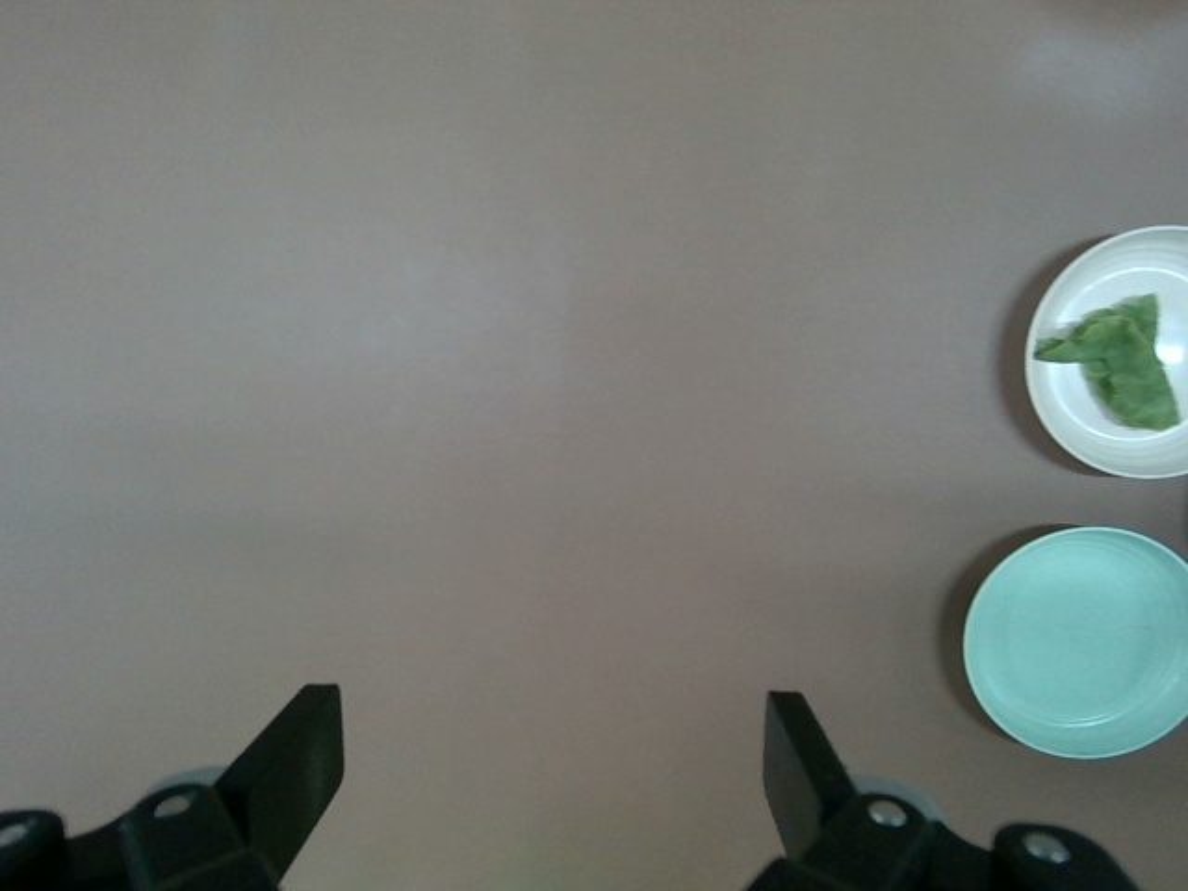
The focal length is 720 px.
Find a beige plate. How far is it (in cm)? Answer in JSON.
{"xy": [1071, 403], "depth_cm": 58.5}
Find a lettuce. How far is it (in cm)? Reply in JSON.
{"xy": [1122, 359], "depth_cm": 57.1}
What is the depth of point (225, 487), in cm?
66.8
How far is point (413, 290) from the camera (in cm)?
63.3
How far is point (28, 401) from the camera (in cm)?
67.6
